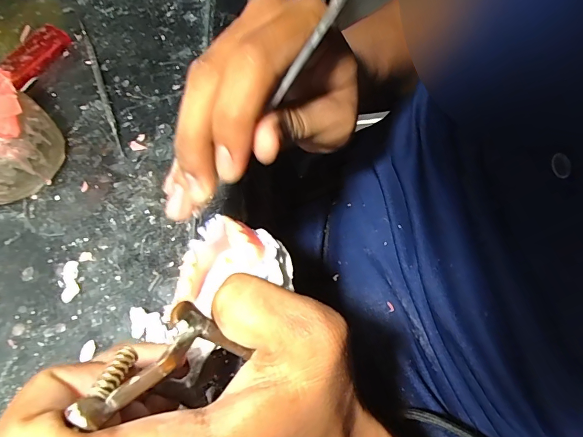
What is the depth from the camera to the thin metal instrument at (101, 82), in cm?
30.9
